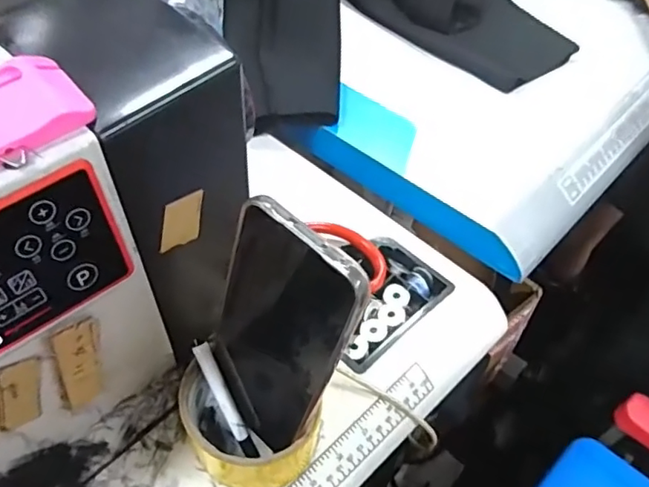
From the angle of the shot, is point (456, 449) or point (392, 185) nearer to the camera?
point (392, 185)

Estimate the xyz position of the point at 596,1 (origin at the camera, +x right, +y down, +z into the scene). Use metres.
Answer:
(0.314, -0.279, 0.717)

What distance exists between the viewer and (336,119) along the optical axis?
0.551 metres

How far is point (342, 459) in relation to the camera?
37.5 centimetres

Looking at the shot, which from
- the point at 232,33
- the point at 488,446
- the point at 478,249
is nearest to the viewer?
the point at 478,249

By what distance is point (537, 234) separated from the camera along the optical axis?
0.502 meters

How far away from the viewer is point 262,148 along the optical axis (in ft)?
1.721

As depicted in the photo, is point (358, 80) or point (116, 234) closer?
point (116, 234)

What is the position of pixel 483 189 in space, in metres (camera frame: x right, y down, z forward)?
(0.139, -0.046, 0.522)

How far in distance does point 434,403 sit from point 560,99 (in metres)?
0.345

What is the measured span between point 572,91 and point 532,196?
0.148m

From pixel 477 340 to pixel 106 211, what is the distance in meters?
0.309

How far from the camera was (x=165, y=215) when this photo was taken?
0.965 feet

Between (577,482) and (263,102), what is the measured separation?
1.759 ft

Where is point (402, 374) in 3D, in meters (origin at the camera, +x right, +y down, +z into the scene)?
(0.056, 0.096, 0.411)

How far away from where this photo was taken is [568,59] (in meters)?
0.624

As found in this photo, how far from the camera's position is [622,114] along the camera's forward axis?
58.6 cm

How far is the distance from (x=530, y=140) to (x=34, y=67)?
1.496ft

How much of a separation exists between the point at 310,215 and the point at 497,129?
21.8 cm

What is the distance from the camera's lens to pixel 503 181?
1.734ft

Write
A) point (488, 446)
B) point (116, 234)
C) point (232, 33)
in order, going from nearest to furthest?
point (116, 234) → point (232, 33) → point (488, 446)

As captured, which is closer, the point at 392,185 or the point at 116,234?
the point at 116,234

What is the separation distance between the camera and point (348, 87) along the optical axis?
0.587 m
